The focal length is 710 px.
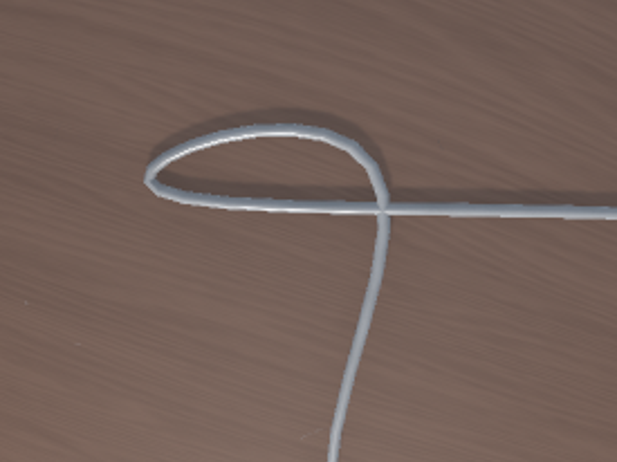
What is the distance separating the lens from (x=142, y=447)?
1.381ft

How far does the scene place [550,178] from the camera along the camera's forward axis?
32.7 centimetres

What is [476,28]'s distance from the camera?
0.310 meters

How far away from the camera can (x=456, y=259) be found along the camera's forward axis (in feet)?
1.143

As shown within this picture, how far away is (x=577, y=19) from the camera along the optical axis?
0.300 meters

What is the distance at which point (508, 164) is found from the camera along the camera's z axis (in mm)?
328
